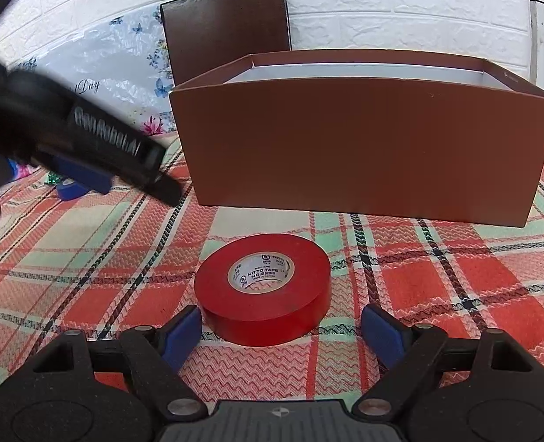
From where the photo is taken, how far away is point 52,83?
94 mm

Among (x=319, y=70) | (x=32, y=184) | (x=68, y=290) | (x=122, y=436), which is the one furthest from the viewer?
(x=32, y=184)

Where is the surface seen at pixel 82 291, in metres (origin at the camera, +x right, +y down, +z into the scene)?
(-0.142, 0.051, 0.208)

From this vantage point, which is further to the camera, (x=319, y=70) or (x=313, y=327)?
(x=319, y=70)

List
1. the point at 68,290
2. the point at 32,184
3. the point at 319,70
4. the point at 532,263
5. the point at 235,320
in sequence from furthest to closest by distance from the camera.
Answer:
the point at 32,184
the point at 319,70
the point at 68,290
the point at 532,263
the point at 235,320

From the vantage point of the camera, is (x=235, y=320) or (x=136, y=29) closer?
(x=235, y=320)

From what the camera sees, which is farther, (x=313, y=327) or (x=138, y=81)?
(x=138, y=81)

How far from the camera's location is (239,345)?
0.15m

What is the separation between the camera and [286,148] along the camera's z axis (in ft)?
0.77

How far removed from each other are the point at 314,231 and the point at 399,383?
0.18 m

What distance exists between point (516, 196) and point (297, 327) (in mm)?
193

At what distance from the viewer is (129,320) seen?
178 millimetres

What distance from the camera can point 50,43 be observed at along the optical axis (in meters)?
0.51

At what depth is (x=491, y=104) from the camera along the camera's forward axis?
166 millimetres

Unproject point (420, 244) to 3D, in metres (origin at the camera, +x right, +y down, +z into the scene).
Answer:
(0.100, 0.015, 0.203)

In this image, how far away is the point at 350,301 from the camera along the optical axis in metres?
0.17

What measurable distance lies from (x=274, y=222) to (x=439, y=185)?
0.13 meters

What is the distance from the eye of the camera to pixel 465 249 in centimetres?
19.2

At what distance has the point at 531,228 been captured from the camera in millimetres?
199

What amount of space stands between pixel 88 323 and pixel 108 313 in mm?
16

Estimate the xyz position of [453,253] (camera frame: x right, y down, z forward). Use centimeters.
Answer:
(11.9, 2.1, 19.0)

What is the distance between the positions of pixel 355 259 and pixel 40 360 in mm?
178

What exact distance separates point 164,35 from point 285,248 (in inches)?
20.03
